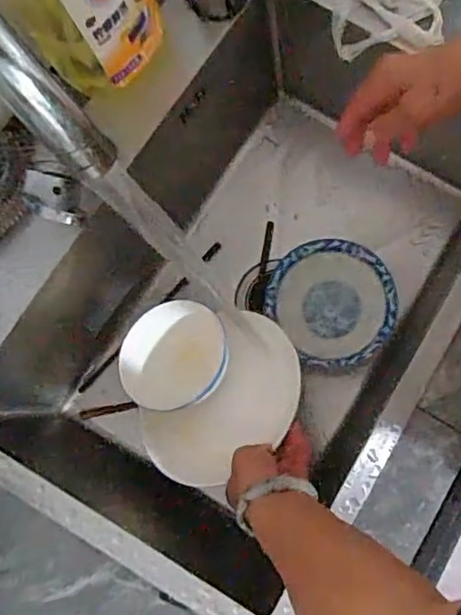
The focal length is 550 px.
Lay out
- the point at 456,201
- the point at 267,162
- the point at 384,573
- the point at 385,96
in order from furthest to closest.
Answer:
the point at 267,162, the point at 456,201, the point at 385,96, the point at 384,573

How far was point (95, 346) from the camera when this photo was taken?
2.386 ft

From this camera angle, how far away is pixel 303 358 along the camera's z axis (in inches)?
25.55

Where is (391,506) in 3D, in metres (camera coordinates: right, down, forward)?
(0.145, 0.177, 0.468)

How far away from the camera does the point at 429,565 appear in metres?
0.46

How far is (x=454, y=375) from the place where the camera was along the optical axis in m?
0.48

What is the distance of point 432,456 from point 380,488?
0.06 m

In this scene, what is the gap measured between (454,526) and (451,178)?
43.9 cm

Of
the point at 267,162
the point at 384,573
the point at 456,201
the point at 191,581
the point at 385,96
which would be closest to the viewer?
the point at 384,573

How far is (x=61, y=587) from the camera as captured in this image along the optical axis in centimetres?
49.6

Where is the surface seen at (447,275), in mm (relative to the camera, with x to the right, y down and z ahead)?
(285, -42, 673)

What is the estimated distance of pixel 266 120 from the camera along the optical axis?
75.5 cm

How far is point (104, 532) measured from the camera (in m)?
0.51

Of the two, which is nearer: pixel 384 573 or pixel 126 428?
pixel 384 573

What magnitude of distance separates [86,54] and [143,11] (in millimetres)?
65

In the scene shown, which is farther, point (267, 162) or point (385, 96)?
point (267, 162)

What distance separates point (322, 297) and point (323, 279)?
0.02 m

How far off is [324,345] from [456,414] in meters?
0.23

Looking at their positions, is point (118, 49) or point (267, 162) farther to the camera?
point (267, 162)

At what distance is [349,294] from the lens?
0.69 metres

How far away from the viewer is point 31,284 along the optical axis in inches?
22.22

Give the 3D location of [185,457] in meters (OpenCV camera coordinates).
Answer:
(-0.042, 0.162, 0.613)

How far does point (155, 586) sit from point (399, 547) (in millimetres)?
211
